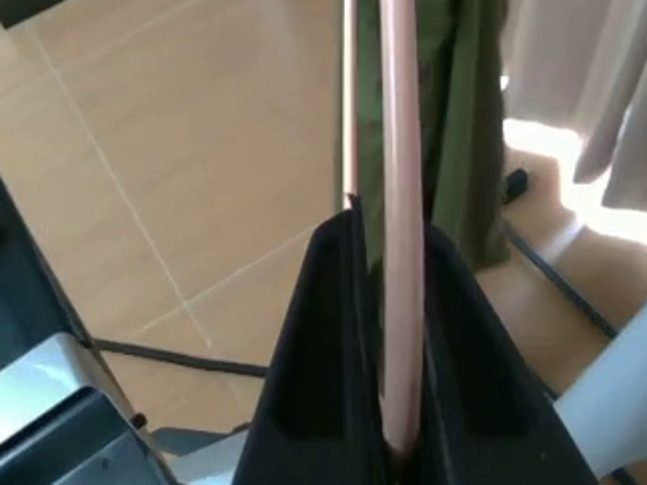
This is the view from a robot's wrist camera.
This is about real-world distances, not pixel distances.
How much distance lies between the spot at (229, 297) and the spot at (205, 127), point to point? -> ~0.45 metres
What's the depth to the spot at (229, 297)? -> ~1.28 metres
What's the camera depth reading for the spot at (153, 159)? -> ~1.51 metres
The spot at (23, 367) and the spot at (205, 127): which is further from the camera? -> the spot at (205, 127)
